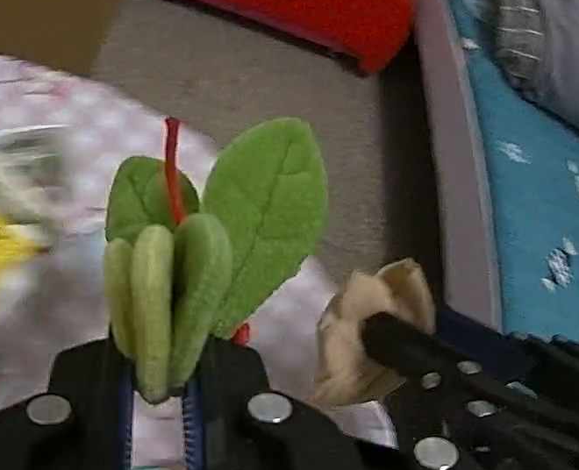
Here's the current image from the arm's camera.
the point at 160,295 vs the point at 382,221 closest: The point at 160,295
the point at 370,358 vs the point at 468,141 closest: The point at 370,358
the point at 460,74 vs the point at 552,373 closest: The point at 552,373
viewer distance to the point at 429,265: 1414 millimetres
